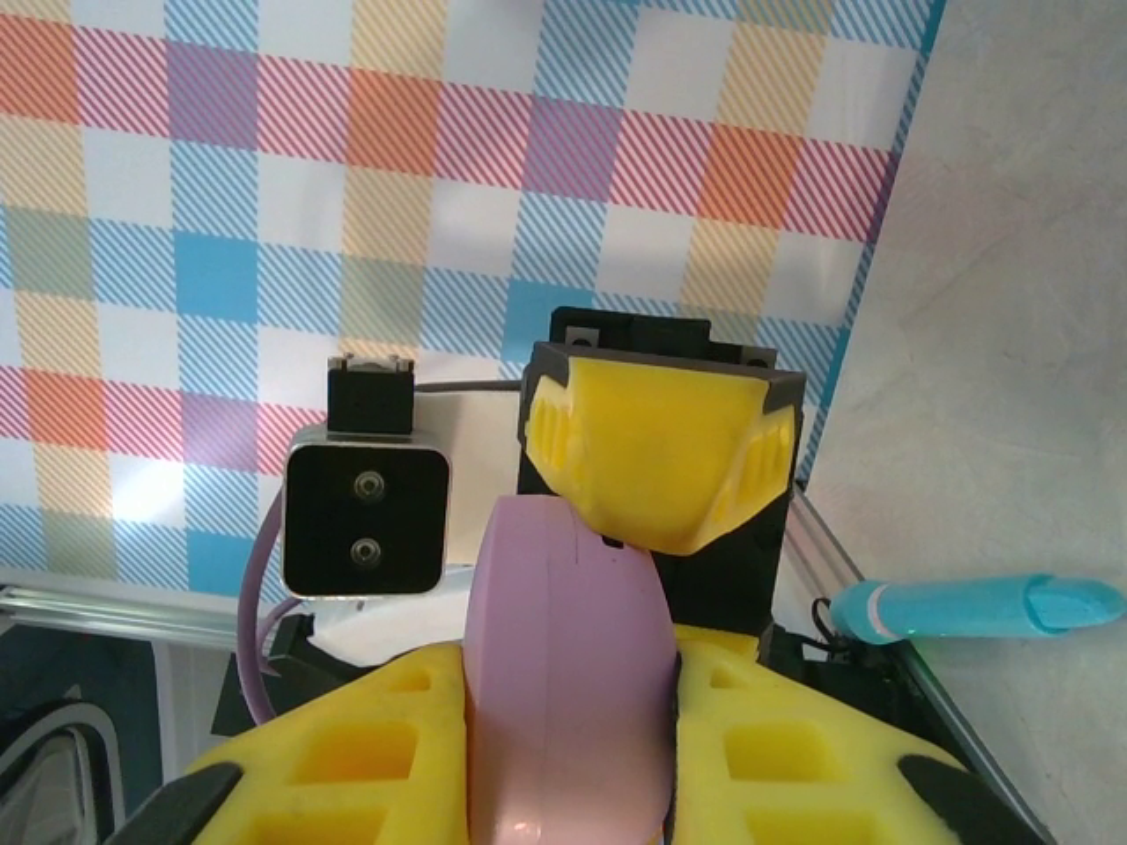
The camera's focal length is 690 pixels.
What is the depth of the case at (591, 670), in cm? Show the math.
Actual span ≈ 2.5 cm
Edges: (465, 670), (675, 670)
Span in pixels = 675 - 465 = 210 px
Depth = focal length × actual span / span in pixels = 690 × 2.5 / 210 = 8.2 cm
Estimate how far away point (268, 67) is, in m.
0.655
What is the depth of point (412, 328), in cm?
73.2
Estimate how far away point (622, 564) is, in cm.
9.7
